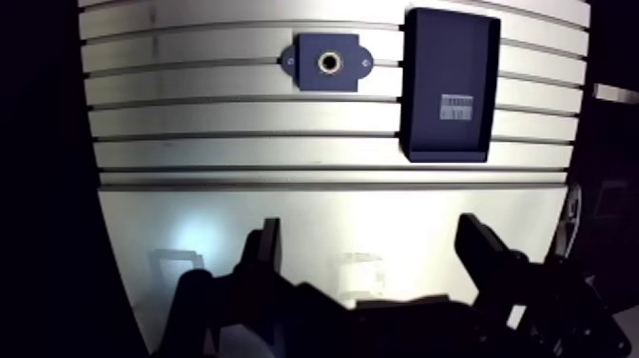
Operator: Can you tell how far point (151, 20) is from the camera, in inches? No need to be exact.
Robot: 17
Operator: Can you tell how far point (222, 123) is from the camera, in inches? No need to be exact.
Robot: 19
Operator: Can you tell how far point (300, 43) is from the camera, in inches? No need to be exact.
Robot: 17
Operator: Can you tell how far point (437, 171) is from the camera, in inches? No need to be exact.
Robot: 21
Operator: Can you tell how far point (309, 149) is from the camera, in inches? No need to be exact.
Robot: 20
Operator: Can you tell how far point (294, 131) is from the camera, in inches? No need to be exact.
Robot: 20
